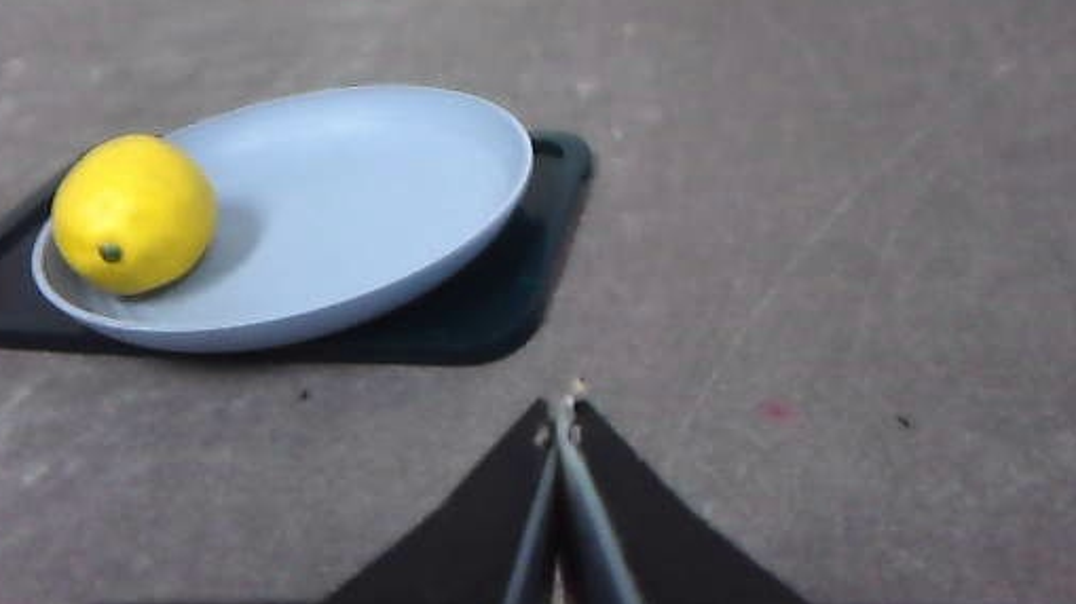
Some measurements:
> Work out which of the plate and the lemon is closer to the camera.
The lemon is closer to the camera.
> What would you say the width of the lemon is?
I'd estimate 61 mm.
